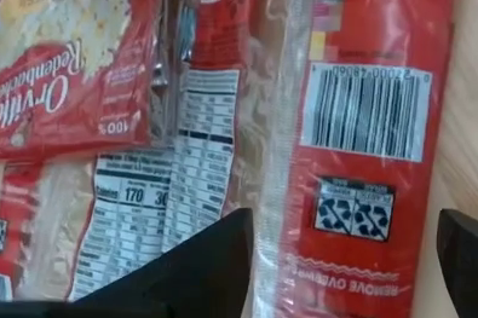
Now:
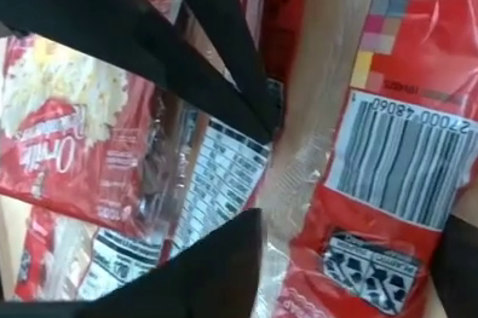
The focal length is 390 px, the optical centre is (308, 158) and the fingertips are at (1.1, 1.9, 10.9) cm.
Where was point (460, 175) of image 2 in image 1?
[413, 112]
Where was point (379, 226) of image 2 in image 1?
[357, 167]
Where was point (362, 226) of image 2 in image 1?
[343, 171]
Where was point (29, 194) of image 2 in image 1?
[9, 145]
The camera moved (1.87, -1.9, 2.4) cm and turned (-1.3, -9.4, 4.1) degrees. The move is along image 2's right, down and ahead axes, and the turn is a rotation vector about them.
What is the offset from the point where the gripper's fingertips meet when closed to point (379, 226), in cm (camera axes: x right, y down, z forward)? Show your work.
Same point in image 1: (357, 167)
Lens distortion: small
Corrected for the turn = (357, 167) rotated by (1.3, 9.4, -4.1) degrees = (424, 152)
Parallax in y = 152 - 226 = -74 px
Pixels from centre = 152 - 158 = -6 px
Depth = (focal length * move down - pixels from centre * move ahead) / parallax = (390 * (-1.9) - (-6) * 2.4) / (-74) = (-741 - (-14.4)) / (-74) = -726.6 / (-74) = 9.8 cm
Right of the camera = (x - centre x) * depth / focal length = (379 - 308) * 9.8 / 390 = 1.8 cm
Down from the camera = (y - centre y) * depth / focal length = (226 - 158) * 9.8 / 390 = 1.7 cm
From the fingertips = (right, down, depth) - fingertips = (1.8, 1.7, 9.8) - (1.1, 1.9, 10.9) = (0.7, -0.2, -1.1) cm
Is that point where the fingertips would close? yes
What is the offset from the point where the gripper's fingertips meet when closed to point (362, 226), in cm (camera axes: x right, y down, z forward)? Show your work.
Same point in image 1: (343, 171)
Lens distortion: small
Corrected for the turn = (343, 171) rotated by (1.3, 9.4, -4.1) degrees = (410, 157)
Parallax in y = 157 - 226 = -69 px
Pixels from centre = 157 - 158 = -1 px
Depth = (focal length * move down - pixels from centre * move ahead) / parallax = (390 * (-1.9) - (-1) * 2.4) / (-69) = (-741 - (-2.4)) / (-69) = -738.6 / (-69) = 10.7 cm
Right of the camera = (x - centre x) * depth / focal length = (362 - 308) * 10.7 / 390 = 1.5 cm
Down from the camera = (y - centre y) * depth / focal length = (226 - 158) * 10.7 / 390 = 1.9 cm
From the fingertips = (right, down, depth) - fingertips = (1.5, 1.9, 10.7) - (1.1, 1.9, 10.9) = (0.4, 0.0, -0.2) cm
Is that point where the fingertips would close? yes
